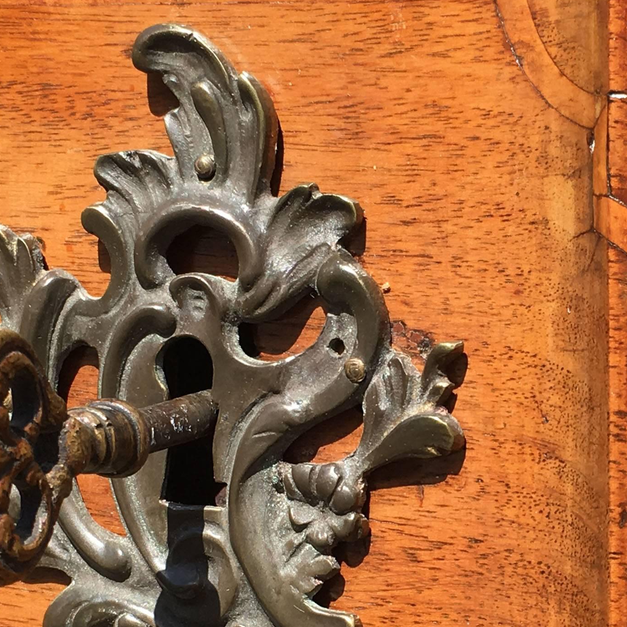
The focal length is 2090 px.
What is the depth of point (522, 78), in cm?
28.5
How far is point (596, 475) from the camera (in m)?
0.28
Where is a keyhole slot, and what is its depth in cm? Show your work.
Location: (197, 452)
Opposite edges: (185, 338), (192, 505)
Size in the image = sqrt((192 - 185)**2 + (505 - 338)**2) = 167 px
Actual size ~ 2.5 cm
Distance from the camera = focal length * actual size / size in the image = 2090 * 2.5 / 167 = 31.3 cm
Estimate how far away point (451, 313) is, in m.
0.29
